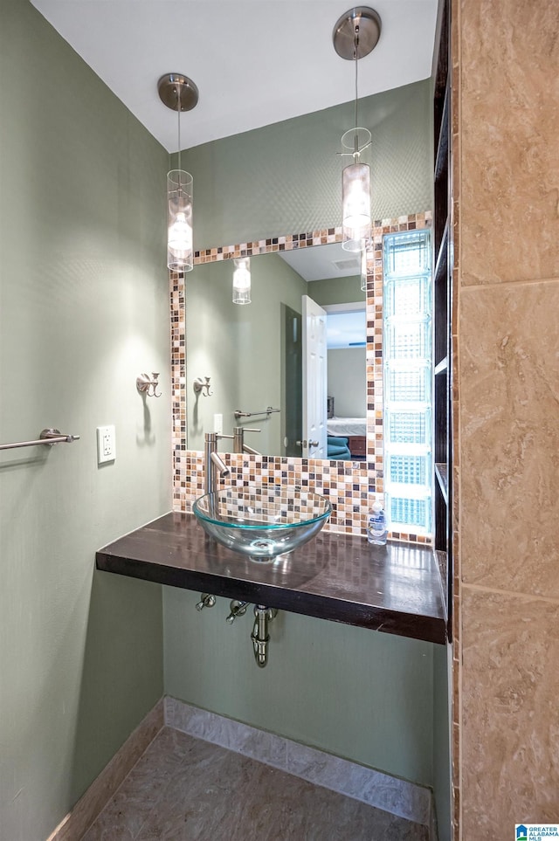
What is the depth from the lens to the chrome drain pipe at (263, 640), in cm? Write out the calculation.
Edge pixels: (268, 608), (257, 666)
Physical size across the line of sight ≈ 21.6 cm
Apparent size = √((268 − 257)² + (666 − 608)²) = 59 px
Focal length ≈ 390 px
Depth = focal length × physical size / apparent size = 390 × 21.6 / 59 = 142.8 cm
